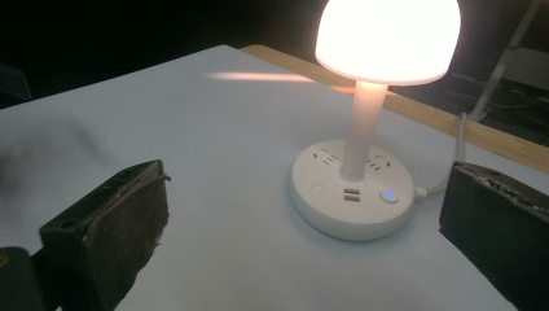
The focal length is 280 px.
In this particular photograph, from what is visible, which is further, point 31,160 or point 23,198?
point 31,160

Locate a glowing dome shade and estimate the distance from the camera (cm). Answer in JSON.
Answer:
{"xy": [387, 39], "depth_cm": 16.5}

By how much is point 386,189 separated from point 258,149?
0.156m

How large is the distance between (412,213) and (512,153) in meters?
0.213

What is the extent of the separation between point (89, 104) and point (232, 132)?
238mm

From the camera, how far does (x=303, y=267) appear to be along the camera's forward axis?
23.1cm

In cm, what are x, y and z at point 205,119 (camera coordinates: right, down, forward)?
(-9.6, -5.1, 39.5)

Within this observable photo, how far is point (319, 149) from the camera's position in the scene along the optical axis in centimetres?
29.9

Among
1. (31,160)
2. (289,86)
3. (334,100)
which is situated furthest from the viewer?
(289,86)

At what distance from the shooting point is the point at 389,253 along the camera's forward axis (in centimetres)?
24.0

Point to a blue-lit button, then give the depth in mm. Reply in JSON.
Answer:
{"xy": [389, 195], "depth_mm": 248}

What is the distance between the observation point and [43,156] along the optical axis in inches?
13.18

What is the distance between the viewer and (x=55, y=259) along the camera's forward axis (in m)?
0.055

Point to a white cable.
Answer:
(461,139)

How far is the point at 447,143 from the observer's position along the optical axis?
14.04 inches

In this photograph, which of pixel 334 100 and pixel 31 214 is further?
pixel 334 100

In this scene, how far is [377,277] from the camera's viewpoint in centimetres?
22.4

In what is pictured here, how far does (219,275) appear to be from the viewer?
0.226 m

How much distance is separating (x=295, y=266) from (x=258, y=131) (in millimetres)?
194

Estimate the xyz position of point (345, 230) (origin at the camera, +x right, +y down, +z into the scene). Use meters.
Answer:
(0.060, 0.061, 0.234)
